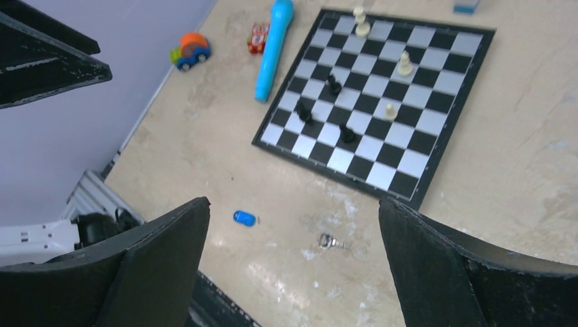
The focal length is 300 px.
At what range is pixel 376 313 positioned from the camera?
42.5 cm

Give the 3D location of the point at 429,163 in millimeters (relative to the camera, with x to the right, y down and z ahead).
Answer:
(199, -5, 436)

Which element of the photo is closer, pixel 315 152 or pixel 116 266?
pixel 116 266

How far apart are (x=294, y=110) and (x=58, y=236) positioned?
438 millimetres

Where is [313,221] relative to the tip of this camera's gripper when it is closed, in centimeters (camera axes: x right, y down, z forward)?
(3.3, 6.5, 35.1)

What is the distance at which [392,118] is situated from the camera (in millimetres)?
471

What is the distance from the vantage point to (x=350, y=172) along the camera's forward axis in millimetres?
478

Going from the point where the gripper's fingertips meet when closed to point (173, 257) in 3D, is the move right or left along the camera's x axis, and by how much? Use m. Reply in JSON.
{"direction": "left", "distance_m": 0.042}

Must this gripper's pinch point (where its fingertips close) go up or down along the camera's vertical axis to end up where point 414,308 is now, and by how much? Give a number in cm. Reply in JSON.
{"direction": "down", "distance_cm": 2.4}

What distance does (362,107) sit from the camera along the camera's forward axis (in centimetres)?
50.1

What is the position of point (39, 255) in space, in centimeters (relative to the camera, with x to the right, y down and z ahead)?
(-38.1, 13.2, 43.7)

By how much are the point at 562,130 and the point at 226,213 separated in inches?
21.42

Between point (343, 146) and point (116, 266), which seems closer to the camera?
point (116, 266)

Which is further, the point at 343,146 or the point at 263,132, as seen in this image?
the point at 263,132

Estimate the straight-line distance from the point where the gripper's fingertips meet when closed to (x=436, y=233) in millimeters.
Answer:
72

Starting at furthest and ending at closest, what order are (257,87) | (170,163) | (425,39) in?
(170,163), (257,87), (425,39)

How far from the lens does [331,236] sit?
18.91 inches

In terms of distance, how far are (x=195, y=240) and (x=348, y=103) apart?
1.414 feet

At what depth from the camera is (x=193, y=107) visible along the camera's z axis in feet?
2.247

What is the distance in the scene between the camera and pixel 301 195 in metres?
0.520

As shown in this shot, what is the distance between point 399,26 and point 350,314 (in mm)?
485

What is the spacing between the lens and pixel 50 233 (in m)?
0.456

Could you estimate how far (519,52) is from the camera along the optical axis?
453 mm

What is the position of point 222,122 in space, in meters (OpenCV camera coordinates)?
(-0.155, -0.096, 0.636)

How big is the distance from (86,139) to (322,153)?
23.83 inches

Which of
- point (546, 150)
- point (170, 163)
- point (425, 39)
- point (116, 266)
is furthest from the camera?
point (170, 163)

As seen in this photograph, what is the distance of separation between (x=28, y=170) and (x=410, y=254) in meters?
0.847
